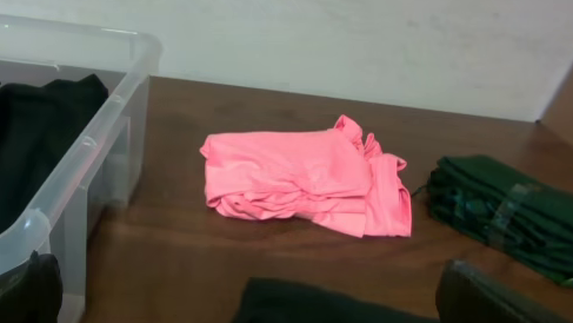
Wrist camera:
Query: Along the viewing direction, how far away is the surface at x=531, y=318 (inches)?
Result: I'd estimate 2.8in.
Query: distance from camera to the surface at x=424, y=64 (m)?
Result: The camera is 0.621m from the surface at x=424, y=64.
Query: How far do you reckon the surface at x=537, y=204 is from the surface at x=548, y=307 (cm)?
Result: It comes to 8.7cm.
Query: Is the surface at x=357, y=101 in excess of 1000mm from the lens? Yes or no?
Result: No.
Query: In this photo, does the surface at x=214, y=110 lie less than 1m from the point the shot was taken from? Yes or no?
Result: Yes.
